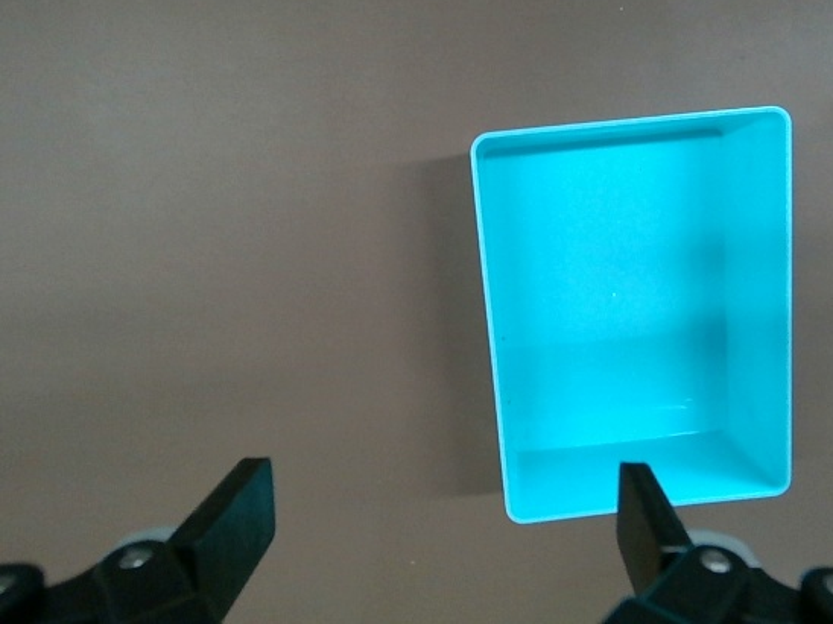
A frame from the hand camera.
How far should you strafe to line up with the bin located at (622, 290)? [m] 0.139 m right, approximately.
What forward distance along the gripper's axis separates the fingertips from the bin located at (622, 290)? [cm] Looks like 39.0 cm.
